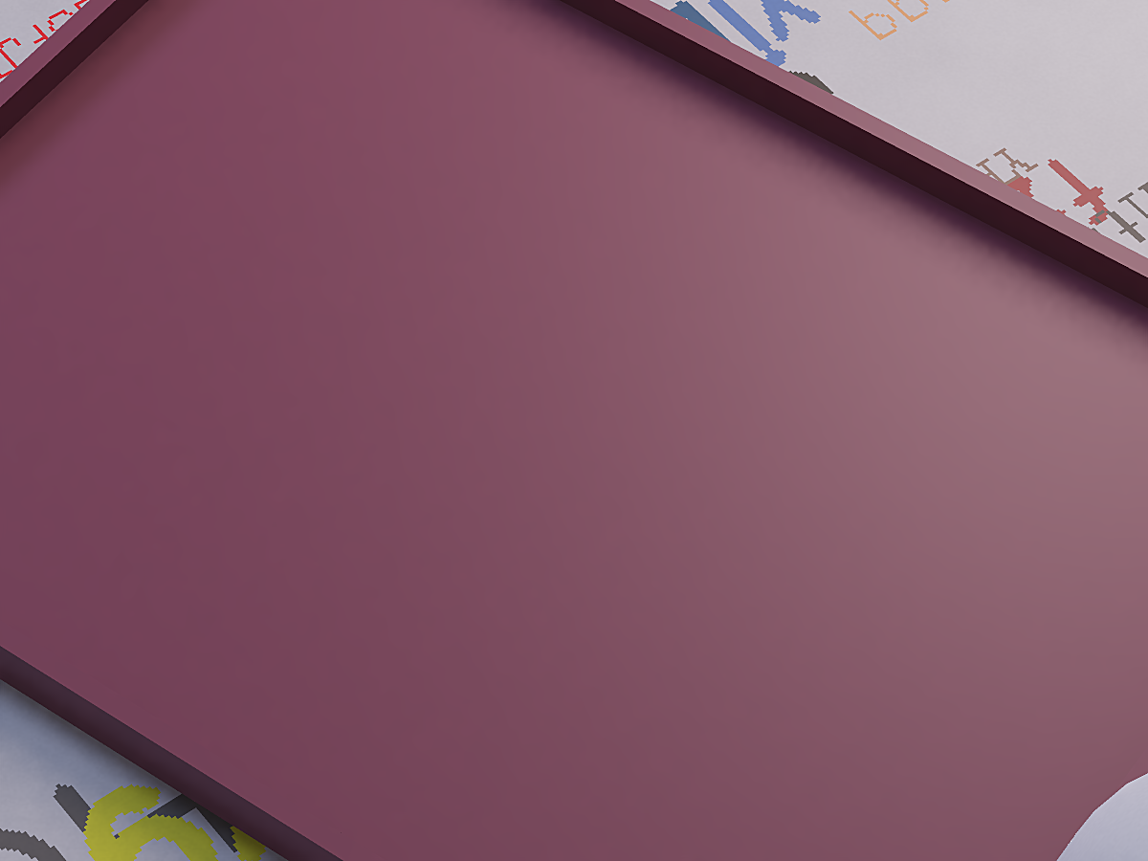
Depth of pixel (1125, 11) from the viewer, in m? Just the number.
0.722
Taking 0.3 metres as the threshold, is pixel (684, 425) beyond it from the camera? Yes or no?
Yes
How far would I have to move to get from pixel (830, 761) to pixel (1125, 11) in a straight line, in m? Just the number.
0.177
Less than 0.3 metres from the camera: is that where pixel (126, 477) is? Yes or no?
No
